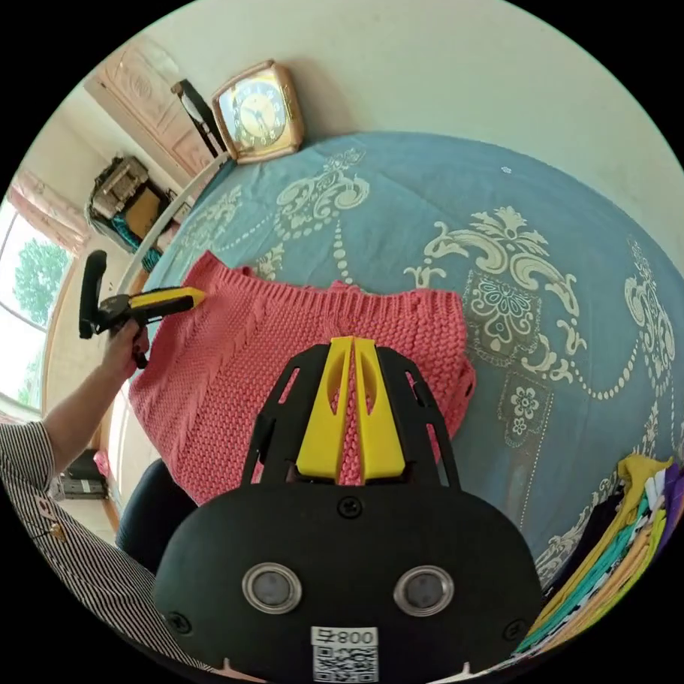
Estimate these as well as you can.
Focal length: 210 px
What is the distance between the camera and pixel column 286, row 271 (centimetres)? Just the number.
29.9

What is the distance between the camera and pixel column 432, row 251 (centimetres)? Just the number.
23.4

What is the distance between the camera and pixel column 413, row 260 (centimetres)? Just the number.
23.9

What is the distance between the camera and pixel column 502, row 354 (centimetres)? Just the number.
17.6

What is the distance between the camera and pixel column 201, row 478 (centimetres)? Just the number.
16.5

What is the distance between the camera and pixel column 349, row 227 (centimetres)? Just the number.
28.8

